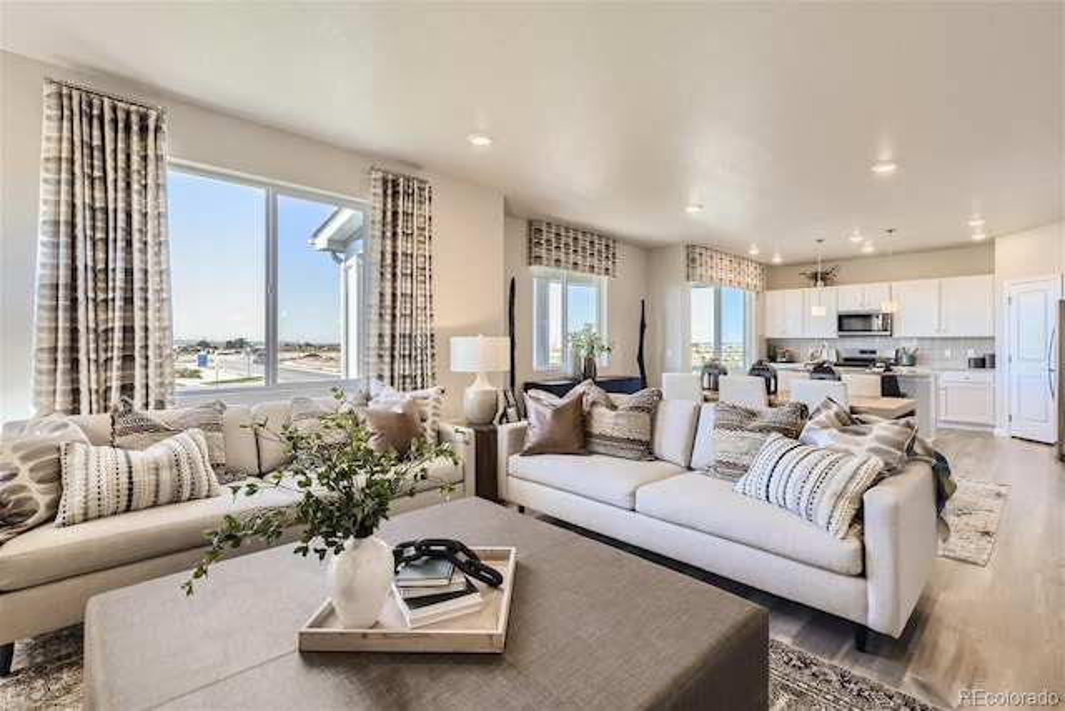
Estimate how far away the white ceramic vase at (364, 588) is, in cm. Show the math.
Endpoints: (360, 538), (360, 629)
Real span ≈ 21.7 cm
Span in the image = 629 − 538 = 91 px
Focal length ≈ 510 px
Depth = focal length × real span ÷ span in the image = 510 × 21.7 ÷ 91 = 121.6 cm
